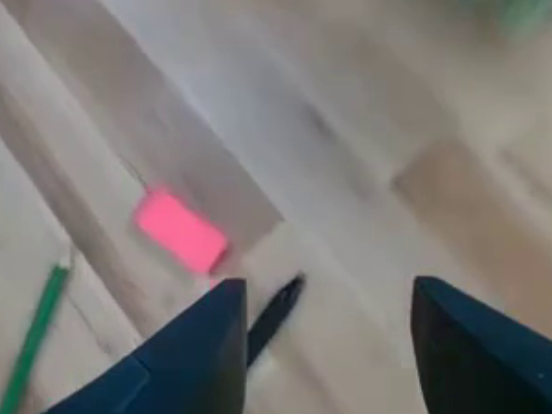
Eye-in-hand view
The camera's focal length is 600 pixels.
The camera sees the red eraser at a depth of 28.3 centimetres.
For the red eraser, the width is 2.1 centimetres.
The longest visible dimension of the red eraser is 4.8 centimetres.
